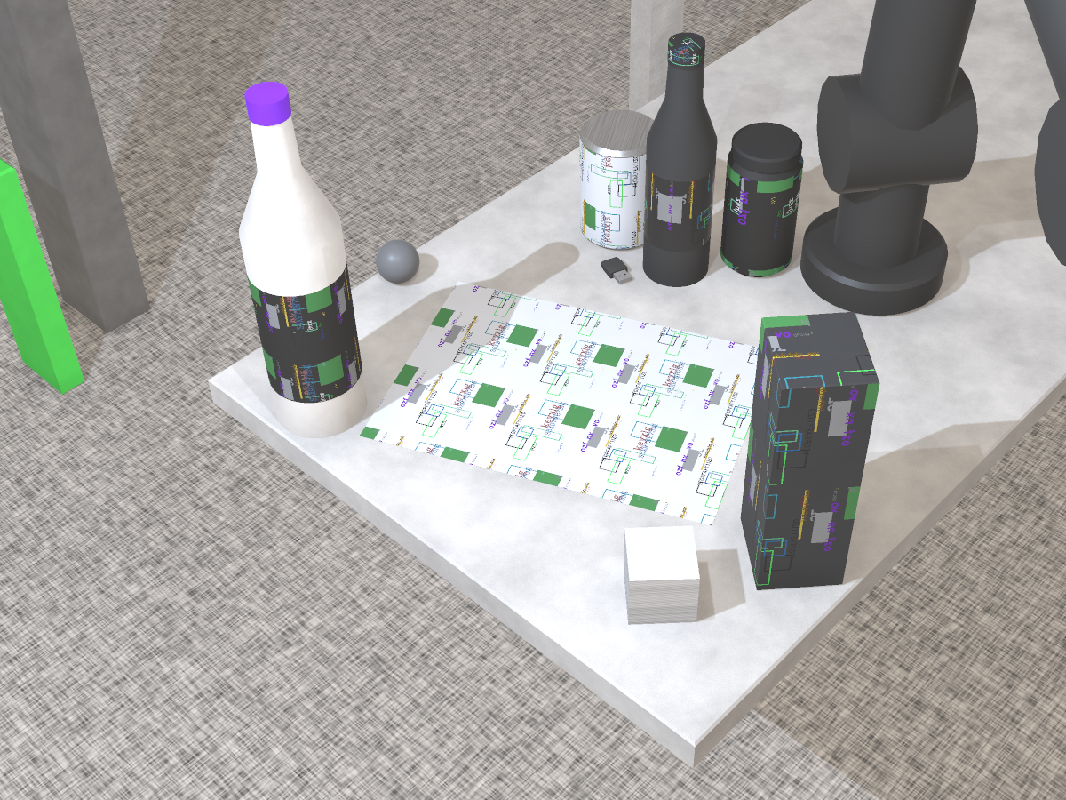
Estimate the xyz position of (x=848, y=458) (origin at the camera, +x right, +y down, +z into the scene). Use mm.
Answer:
(211, 39, 976)

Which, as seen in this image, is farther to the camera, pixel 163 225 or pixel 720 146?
pixel 163 225

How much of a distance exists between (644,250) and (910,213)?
0.772 feet

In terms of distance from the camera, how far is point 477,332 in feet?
4.21

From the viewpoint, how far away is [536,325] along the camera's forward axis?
128.8 cm

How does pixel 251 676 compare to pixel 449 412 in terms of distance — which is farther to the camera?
pixel 251 676

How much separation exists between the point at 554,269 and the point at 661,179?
14.9 cm

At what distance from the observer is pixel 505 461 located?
1169 millimetres

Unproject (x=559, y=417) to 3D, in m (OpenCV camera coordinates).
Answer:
(0.022, 0.014, 1.204)

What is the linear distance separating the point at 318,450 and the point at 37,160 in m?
1.37

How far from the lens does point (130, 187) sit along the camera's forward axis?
9.364 ft

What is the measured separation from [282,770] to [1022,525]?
1123mm

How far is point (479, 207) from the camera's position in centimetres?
277.4

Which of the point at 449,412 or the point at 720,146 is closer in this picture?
the point at 449,412

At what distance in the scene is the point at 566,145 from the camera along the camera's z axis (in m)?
2.92

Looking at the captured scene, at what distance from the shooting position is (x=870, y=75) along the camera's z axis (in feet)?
3.81

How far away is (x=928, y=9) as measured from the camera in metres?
1.08
